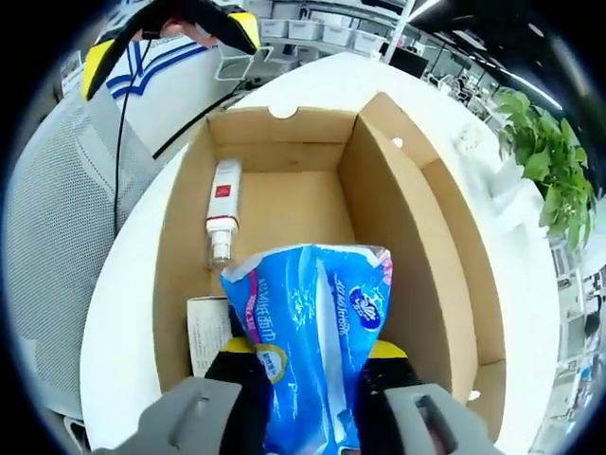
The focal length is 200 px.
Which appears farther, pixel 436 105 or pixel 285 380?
pixel 436 105

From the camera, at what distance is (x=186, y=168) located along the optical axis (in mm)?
116

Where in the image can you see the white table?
(117, 321)

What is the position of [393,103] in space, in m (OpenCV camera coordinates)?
(0.085, -0.150, 0.162)

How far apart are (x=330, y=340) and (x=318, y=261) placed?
0.109 ft

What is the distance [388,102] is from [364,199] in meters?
0.113

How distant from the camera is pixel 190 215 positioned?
0.129 metres

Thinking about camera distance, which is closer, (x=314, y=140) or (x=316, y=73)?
(x=314, y=140)

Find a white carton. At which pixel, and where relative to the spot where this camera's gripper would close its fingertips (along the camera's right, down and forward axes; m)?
(206, 333), offset (-0.071, -0.006, -0.035)

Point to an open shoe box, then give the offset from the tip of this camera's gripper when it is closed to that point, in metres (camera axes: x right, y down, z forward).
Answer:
[416, 245], offset (0.056, -0.055, -0.009)

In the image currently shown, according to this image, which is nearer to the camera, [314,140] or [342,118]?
[342,118]

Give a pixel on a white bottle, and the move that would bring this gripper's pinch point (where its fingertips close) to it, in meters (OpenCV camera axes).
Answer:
(222, 214), offset (-0.091, -0.082, 0.034)

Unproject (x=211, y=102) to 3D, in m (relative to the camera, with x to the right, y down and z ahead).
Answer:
(-1.006, -1.407, 1.425)

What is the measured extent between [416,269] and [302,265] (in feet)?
0.264

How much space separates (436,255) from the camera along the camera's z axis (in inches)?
4.96

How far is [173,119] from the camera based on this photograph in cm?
112.7

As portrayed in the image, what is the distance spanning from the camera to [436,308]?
0.326 feet

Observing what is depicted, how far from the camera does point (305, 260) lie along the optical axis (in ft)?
0.272

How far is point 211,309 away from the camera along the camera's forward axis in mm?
99

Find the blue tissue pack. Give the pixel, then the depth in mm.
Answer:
(311,327), 72 mm

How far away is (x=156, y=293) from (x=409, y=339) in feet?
0.512

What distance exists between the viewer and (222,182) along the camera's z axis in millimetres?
176
